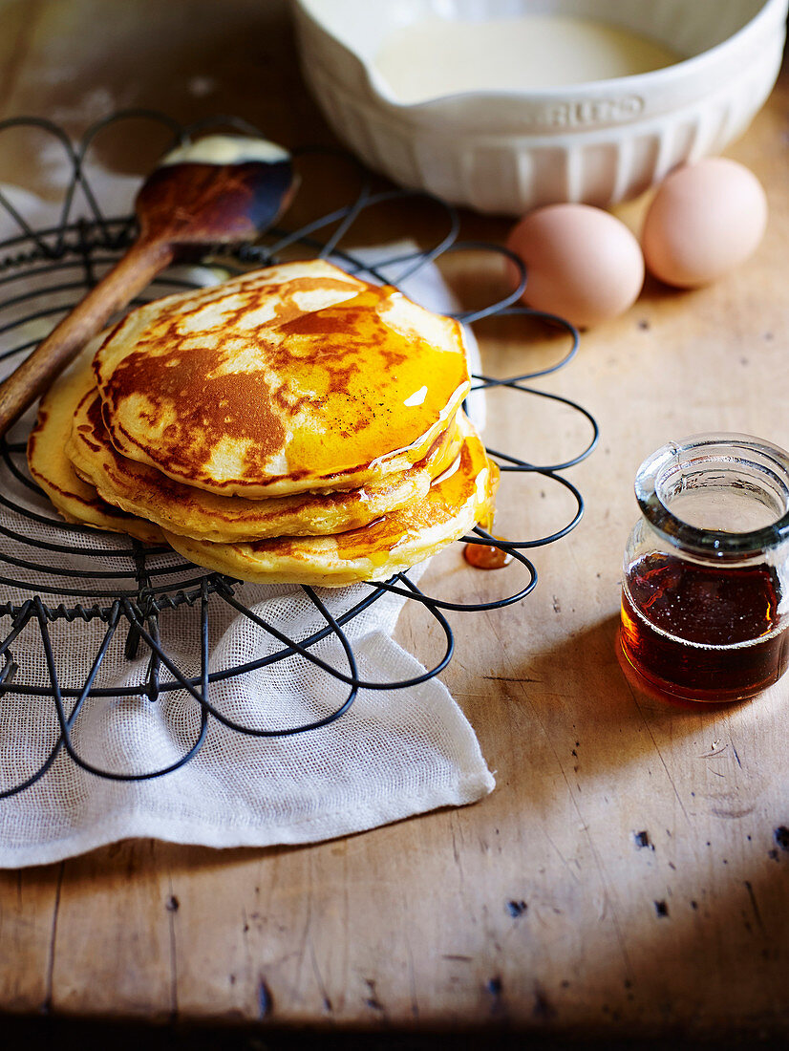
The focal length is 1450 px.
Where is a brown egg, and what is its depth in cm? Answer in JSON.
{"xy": [578, 263], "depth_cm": 54.3}
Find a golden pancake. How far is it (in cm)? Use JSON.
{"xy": [233, 510], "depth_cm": 42.8}
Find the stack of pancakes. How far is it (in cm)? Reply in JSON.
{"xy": [273, 428], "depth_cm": 43.4}
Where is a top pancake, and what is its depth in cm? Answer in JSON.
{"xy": [280, 384], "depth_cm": 44.4}
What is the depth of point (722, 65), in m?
0.55
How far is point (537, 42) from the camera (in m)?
0.62
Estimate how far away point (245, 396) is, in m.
0.44
